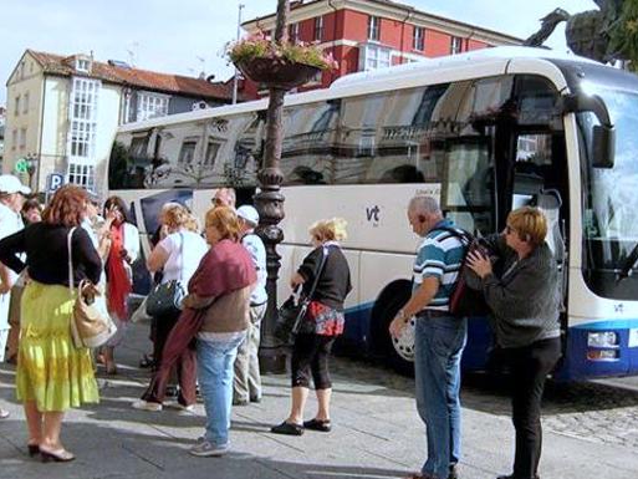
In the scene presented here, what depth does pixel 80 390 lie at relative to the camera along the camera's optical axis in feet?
18.3

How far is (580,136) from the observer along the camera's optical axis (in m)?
8.49

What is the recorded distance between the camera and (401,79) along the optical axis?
10.8 meters

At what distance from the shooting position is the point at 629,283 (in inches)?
330

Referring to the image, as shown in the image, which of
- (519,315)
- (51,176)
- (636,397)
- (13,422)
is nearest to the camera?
(519,315)

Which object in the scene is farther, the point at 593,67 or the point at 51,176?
the point at 51,176

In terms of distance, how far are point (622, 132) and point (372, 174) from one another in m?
3.18

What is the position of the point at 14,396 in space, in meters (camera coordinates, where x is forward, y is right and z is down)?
(7.48, -2.57, 1.32)

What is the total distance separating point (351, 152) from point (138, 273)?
18.3 feet

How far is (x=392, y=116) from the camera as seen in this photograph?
35.5 ft

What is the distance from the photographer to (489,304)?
17.4 feet

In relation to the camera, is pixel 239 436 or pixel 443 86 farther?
pixel 443 86

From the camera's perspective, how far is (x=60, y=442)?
600 centimetres

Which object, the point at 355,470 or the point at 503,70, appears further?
the point at 503,70

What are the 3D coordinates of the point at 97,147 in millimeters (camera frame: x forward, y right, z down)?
(74709, -18656, -7757)

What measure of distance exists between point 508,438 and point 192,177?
9044 millimetres

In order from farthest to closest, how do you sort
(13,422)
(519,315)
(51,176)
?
(51,176), (13,422), (519,315)

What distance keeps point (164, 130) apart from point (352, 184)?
6.19 metres

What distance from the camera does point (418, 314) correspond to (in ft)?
18.0

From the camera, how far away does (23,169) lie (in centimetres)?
3754

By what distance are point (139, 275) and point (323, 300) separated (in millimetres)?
9186

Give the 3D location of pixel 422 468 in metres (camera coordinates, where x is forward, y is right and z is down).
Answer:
(5.69, 0.66, 1.47)

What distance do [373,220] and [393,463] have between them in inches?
196
